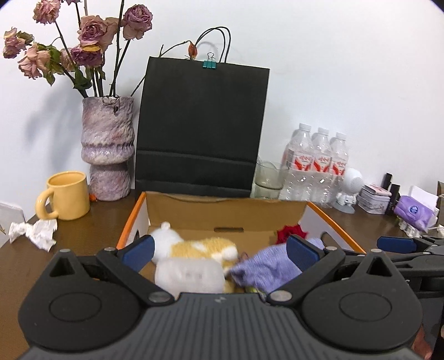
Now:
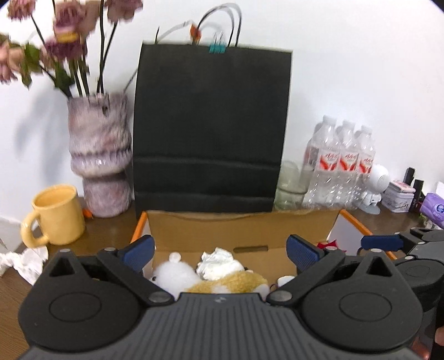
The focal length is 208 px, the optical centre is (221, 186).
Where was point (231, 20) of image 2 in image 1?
[223, 40]
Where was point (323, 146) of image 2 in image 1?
[299, 149]
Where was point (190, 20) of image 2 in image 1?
[188, 40]
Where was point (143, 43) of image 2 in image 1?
[150, 56]
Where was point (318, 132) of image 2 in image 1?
[294, 137]
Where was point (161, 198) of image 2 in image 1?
[157, 186]
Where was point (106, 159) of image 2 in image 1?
[113, 151]
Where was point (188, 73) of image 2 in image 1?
[185, 84]
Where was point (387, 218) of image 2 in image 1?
[364, 219]
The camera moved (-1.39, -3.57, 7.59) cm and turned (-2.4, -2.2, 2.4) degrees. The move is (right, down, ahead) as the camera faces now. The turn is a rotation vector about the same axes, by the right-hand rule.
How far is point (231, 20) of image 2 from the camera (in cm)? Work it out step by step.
Match in image 1: (223, 40)
Lens distortion: too large to triangulate
Depth by eye ≈ 34.2 cm
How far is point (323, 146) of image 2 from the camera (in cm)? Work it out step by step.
Match in image 1: (299, 149)
Lens distortion: too large to triangulate
Depth by eye ≈ 41.8 cm
